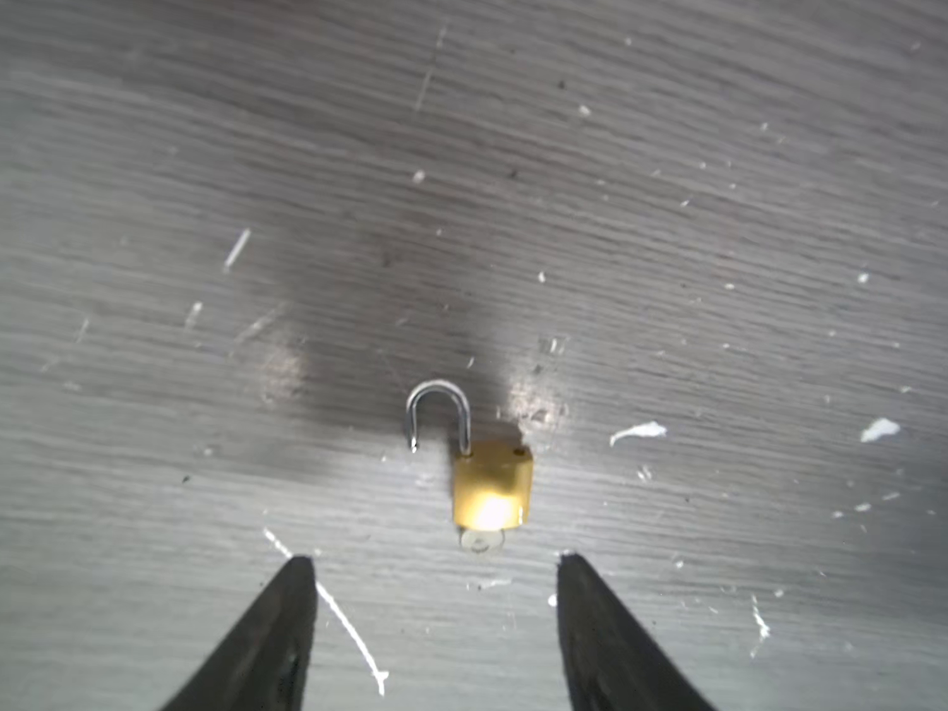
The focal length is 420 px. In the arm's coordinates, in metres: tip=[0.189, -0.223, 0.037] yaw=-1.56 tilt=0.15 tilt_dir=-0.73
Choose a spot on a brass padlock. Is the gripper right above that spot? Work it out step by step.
Brass padlock: pixel (493, 466)
Where the gripper would land: (417, 494)
Error right in the picture ≈ 0.019 m
Error up in the picture ≈ 0.014 m
Picture right, in the arm's axes = (cos(yaw), sin(yaw)) = (cos(-1.56), sin(-1.56)) = (0.011, -1.000)
Picture up, in the arm's axes = (-sin(yaw), cos(yaw)) = (1.000, 0.011)
Move = error right × picture right + error up × picture up = 0.019 × (0.011, -1.000) + 0.014 × (1.000, 0.011) = (0.014, -0.019) m
Target = tip + move = (0.189, -0.223) + (0.014, -0.019) = (0.203, -0.242) m
Distance to move = √(0.014² + (-0.019)²) = 0.024 m
Lined up (within 0.02 m)? 0.024 ≥ 0.02, so no
